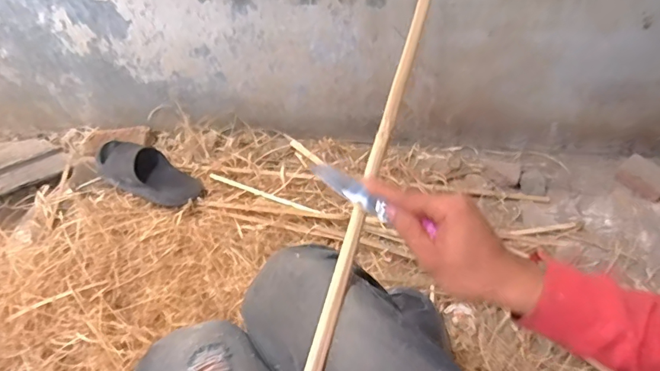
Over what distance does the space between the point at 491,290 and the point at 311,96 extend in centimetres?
81.6

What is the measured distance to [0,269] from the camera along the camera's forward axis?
1.075 m

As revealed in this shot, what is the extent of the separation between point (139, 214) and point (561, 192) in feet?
3.134

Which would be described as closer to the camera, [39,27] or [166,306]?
[166,306]

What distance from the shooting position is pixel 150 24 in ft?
3.434

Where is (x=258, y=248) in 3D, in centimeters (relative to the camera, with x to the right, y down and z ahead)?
(-15.3, 13.4, 100.1)

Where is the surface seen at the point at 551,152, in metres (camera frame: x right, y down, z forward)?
(0.520, -0.077, 1.108)

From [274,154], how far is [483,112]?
0.511 meters

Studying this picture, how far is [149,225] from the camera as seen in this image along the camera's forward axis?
1068mm

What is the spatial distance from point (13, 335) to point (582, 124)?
4.110 feet

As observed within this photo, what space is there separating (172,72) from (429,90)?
0.613 m

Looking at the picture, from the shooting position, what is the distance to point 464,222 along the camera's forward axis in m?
0.397

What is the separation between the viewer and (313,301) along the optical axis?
418mm

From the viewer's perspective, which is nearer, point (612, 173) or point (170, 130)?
point (612, 173)

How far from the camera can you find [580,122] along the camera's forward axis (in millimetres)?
1054

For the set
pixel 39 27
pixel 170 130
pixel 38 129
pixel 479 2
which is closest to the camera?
pixel 479 2

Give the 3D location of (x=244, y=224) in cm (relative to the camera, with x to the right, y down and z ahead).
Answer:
(-19.1, 8.6, 105.2)

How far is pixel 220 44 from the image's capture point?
41.81 inches

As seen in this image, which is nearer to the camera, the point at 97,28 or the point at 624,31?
the point at 624,31

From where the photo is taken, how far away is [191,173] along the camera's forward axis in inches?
45.95

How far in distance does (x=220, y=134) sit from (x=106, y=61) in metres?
0.321

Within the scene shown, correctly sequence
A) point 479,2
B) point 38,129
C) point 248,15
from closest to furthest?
point 479,2 → point 248,15 → point 38,129

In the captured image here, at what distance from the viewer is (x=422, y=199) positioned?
1.370 feet
